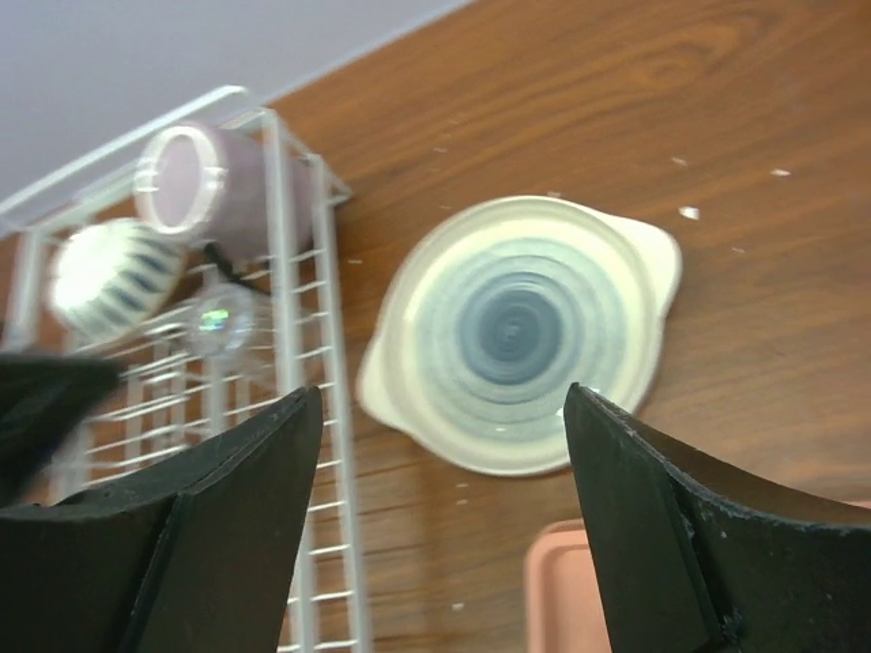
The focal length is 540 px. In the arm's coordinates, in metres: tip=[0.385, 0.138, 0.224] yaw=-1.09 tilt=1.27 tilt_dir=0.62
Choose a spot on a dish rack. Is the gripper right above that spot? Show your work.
Dish rack: pixel (177, 400)
Spot straight below the gripper: (583, 475)
Error right in the image ≈ -0.341 m
Error up in the image ≈ 0.075 m
Image right, in the arm's axes = (cos(yaw), sin(yaw)) = (cos(-1.09), sin(-1.09)) = (0.462, -0.887)
Image up, in the arm's axes = (-sin(yaw), cos(yaw)) = (0.887, 0.462)
Move = error right × image right + error up × image up = -0.341 × (0.462, -0.887) + 0.075 × (0.887, 0.462) = (-0.091, 0.337) m
Target = tip + move = (0.385, 0.138) + (-0.091, 0.337) = (0.294, 0.475) m
Distance to move = √((-0.091)² + 0.337²) = 0.349 m
Lined up (within 0.02 m)? 0.349 ≥ 0.02, so no
